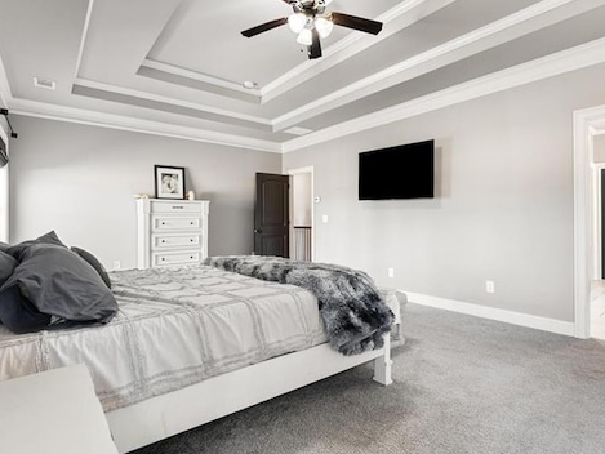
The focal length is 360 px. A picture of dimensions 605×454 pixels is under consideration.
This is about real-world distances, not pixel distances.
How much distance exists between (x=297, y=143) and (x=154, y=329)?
5.30 m

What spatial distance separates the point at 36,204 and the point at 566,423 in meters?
5.55

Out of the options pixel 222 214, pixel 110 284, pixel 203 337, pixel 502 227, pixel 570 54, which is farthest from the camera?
pixel 222 214

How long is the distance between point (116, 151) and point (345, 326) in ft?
14.7

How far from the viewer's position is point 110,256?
16.6 ft

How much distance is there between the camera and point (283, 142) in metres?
6.68

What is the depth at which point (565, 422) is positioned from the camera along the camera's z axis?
1832 millimetres

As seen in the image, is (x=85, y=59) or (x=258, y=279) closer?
(x=258, y=279)

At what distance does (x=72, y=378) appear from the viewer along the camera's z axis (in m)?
0.97

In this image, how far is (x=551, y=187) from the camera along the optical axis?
10.9 ft

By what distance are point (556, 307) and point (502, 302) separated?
49cm

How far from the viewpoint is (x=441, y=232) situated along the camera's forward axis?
13.9 ft

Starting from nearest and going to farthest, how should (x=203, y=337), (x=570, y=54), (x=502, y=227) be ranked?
(x=203, y=337) → (x=570, y=54) → (x=502, y=227)

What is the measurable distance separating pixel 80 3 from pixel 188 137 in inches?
127

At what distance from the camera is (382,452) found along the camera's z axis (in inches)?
64.0

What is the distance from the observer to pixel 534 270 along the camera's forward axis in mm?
3443

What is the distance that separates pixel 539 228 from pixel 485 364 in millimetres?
1606

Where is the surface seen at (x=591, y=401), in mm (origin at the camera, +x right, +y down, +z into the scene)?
(1680, 1015, 2026)

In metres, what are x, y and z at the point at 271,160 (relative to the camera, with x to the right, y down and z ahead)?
(-0.56, -1.23, 6.74)

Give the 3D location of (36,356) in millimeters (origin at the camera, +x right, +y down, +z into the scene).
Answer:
(-925, 454, 1291)

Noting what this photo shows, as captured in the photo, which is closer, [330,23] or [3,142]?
[330,23]

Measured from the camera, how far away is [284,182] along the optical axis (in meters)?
6.57

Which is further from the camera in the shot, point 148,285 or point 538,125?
point 538,125
